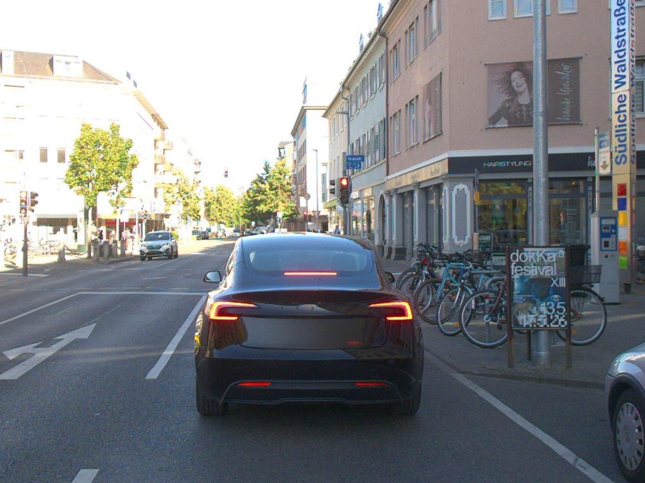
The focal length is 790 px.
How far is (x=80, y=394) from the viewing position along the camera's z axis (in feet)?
23.9

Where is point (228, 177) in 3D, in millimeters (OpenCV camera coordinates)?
(-7751, -4971, 64336)

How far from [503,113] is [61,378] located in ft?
71.6

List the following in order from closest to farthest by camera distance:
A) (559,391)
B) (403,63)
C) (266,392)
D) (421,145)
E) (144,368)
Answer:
(266,392) < (559,391) < (144,368) < (421,145) < (403,63)

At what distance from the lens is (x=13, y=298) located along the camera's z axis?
1834 cm

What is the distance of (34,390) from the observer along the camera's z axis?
736 centimetres

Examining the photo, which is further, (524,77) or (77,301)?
(524,77)

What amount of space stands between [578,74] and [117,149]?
26.8 m

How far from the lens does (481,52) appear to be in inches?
1076

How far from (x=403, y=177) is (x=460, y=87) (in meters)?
8.29

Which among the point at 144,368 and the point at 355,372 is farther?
the point at 144,368

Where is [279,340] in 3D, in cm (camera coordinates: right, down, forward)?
(-32, 69, 573)

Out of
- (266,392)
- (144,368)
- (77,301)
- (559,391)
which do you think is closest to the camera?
(266,392)

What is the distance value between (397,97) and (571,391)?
30746 mm

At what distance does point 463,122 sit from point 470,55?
2.20 meters

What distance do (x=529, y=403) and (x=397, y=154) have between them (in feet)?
101

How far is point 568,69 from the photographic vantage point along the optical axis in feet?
87.1

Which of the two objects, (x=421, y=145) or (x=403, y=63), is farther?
(x=403, y=63)

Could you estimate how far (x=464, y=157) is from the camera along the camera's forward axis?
27.5 metres

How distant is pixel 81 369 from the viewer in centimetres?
846

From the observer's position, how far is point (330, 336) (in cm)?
576

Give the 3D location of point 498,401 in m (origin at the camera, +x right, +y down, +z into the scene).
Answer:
(1.56, 1.35, 7.08)

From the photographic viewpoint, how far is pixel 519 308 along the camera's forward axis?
8.69m
